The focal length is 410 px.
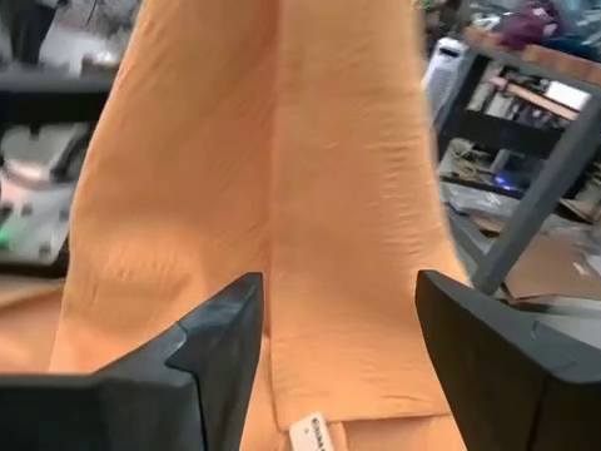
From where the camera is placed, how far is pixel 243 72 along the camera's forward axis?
22.0 centimetres

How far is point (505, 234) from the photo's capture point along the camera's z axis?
1.27 meters

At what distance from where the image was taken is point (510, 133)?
1691 mm

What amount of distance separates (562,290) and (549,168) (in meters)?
0.51

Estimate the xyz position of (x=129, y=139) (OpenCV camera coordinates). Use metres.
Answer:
(-0.094, -0.047, 0.223)

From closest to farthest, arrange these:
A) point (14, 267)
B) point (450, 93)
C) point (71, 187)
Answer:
point (14, 267), point (71, 187), point (450, 93)

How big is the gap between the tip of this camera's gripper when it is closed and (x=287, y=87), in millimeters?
147

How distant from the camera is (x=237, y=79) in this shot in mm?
221

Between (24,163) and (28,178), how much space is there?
1.7cm

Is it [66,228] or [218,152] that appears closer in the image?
[218,152]

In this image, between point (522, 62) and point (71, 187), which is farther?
point (522, 62)

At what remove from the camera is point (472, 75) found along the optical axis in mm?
1525

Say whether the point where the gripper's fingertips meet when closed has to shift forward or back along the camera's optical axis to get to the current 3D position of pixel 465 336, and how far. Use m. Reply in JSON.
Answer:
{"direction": "back", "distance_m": 0.027}

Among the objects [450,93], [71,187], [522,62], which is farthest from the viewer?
[450,93]

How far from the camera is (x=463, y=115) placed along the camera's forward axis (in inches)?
64.49

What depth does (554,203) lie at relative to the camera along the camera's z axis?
1.18 m

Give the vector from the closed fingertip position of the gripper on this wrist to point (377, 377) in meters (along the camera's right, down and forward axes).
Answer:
(0.044, 0.087, 0.171)

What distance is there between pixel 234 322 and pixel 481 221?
1.59 m

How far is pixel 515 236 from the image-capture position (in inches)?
48.52

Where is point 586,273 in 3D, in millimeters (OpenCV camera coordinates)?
(1085, 183, 1535)

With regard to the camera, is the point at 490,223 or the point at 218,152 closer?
the point at 218,152

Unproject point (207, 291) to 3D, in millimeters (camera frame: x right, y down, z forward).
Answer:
(-59, 42, 258)

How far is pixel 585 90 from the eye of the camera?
1.05 m

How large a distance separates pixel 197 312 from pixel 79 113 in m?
0.33

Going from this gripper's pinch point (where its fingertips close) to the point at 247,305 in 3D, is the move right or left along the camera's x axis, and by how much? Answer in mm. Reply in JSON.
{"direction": "left", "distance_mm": 21}

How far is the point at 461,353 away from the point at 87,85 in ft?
1.18

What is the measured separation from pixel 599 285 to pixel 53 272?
5.843 ft
